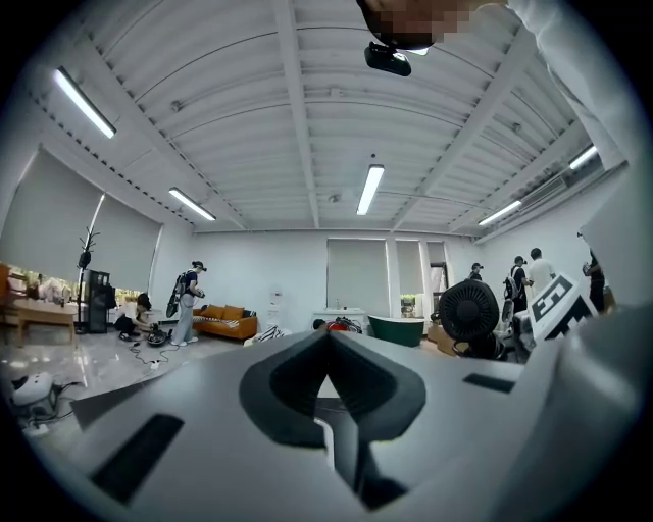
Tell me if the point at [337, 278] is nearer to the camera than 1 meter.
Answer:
No.
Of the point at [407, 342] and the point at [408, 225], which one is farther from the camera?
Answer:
The point at [408, 225].
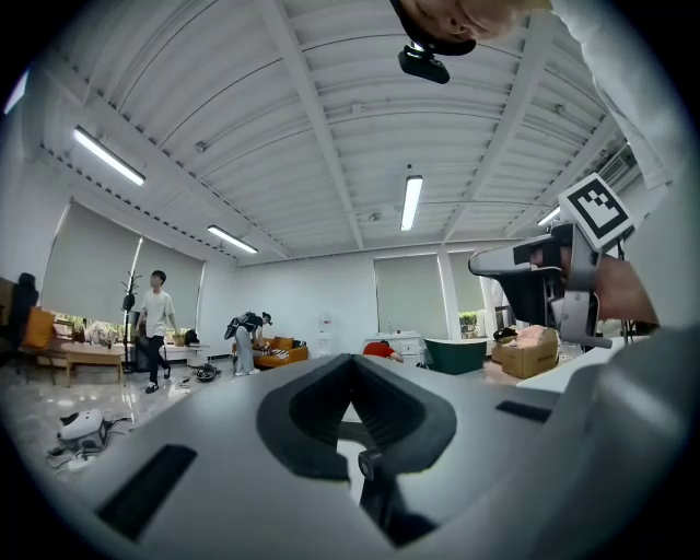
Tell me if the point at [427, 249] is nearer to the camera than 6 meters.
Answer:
Yes.
